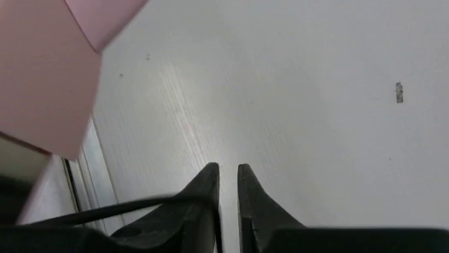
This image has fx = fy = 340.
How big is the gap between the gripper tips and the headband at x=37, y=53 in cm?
9.2 centimeters
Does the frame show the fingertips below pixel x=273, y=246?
no
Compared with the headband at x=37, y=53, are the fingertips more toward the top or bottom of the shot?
bottom
